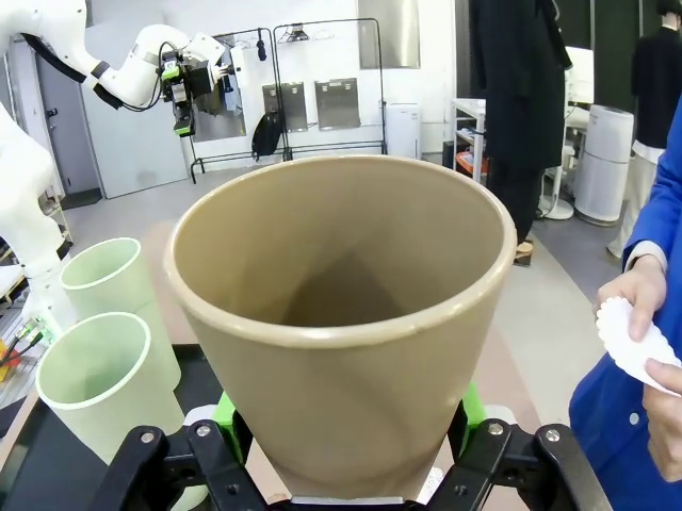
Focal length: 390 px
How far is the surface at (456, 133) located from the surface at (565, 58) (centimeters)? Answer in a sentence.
As the crow flies, the surface at (456, 133) to the surface at (565, 58) is 148.0 centimeters.
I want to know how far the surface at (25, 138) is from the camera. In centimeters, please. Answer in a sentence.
The estimated depth of the surface at (25, 138) from the camera is 51.8 centimeters.
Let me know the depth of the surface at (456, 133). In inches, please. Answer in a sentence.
The surface at (456, 133) has a depth from the camera of 114.5 inches.
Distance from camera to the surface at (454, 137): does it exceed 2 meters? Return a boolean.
True
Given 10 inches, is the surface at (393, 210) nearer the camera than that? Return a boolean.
True
